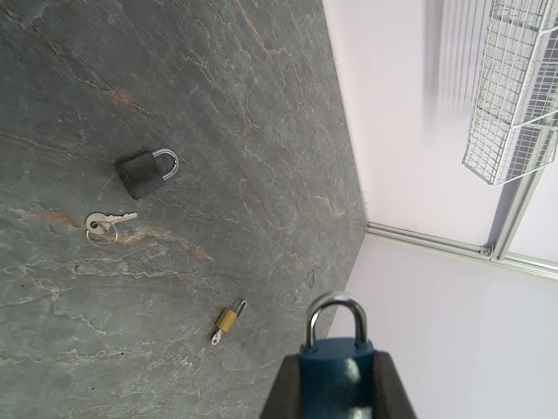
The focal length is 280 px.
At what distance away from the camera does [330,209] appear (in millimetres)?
623

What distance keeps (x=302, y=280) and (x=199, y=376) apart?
0.250m

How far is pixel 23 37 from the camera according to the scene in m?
0.211

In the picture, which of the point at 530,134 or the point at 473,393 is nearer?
the point at 530,134

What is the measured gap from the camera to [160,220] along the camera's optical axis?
0.306m

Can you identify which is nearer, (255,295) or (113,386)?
(113,386)

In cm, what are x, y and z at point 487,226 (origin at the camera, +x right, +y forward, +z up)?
(57.1, 67.5, -4.3)

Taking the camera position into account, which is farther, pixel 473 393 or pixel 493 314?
pixel 493 314

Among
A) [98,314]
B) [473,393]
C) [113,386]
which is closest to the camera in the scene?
[98,314]

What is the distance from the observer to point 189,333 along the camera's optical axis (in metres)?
0.359

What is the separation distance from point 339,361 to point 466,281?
843 millimetres

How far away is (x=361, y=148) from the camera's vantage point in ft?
2.297

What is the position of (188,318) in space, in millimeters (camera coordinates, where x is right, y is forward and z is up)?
(-102, 356, -121)

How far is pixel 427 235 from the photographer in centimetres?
82.6

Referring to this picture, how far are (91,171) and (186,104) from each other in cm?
10.3

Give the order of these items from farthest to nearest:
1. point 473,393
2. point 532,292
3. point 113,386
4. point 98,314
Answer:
point 532,292, point 473,393, point 113,386, point 98,314

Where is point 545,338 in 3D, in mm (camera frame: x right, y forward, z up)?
(664, 584, -303)

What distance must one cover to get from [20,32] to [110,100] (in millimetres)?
56

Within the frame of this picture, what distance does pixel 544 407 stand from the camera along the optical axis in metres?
0.522

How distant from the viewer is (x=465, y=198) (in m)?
0.646

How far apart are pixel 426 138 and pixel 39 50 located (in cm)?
61.2

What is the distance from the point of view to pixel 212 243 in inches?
14.30

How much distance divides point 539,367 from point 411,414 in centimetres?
83.1
